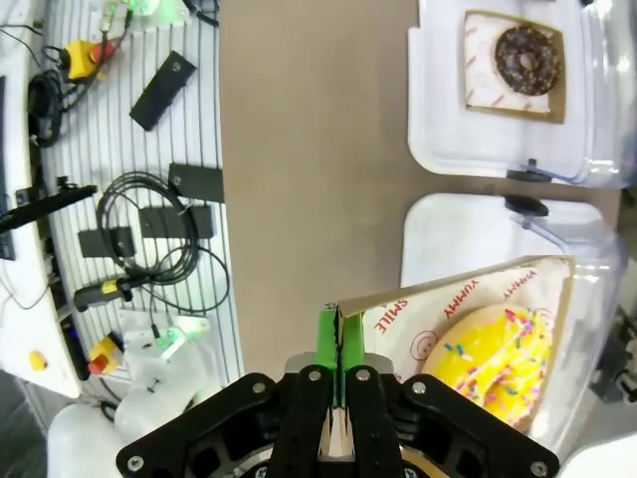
lens-to-spot at pixel (188,279) distance (cm) = 70
lens-to-spot at pixel (179,263) distance (cm) = 68
lens-to-spot at pixel (347,290) distance (cm) = 51
